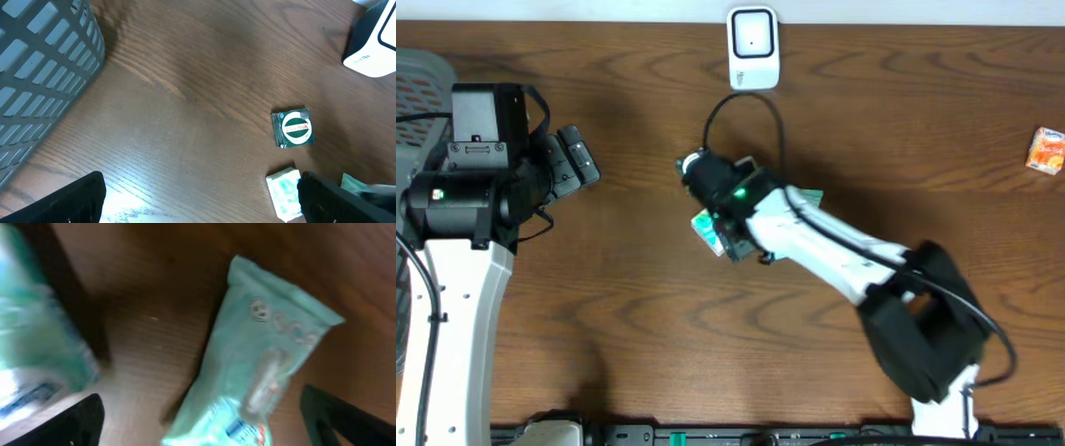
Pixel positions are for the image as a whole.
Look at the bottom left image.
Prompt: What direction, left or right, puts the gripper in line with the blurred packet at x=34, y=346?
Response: left

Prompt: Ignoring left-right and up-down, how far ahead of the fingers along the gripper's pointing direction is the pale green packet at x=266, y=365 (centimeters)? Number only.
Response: 2.8

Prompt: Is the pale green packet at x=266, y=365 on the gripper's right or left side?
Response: right

